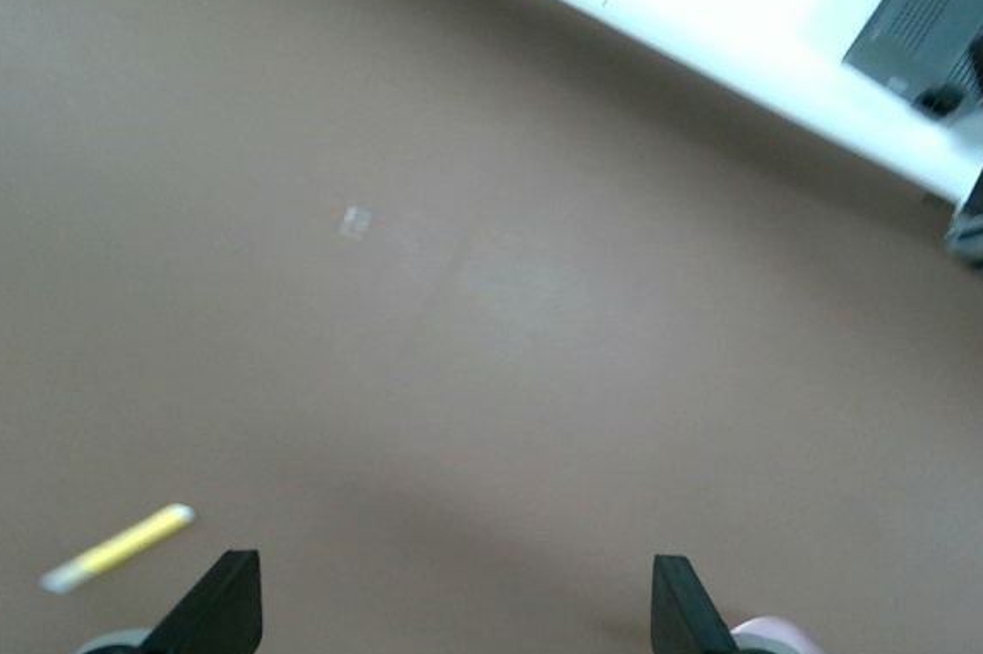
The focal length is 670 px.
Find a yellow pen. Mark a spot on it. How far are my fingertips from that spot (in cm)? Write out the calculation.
Where the fingertips would meet: at (458, 568), depth ≈ 16.4 cm
Yellow pen: at (120, 548), depth ≈ 58.0 cm
Ahead = object depth - fingertip depth = 58.0 - 16.4 = 41.6 cm
Right of the fingertips ≈ -32.4 cm
Down from the fingertips ≈ 14.2 cm
Straight-line distance = √(ahead² + right² + down²) = √(41.6² + (-32.4)² + 14.2²) = 54.6 cm
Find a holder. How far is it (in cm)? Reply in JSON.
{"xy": [788, 637], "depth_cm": 56.9}
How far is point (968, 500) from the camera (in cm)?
58.4
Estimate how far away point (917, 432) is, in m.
0.589
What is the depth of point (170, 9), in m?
0.628
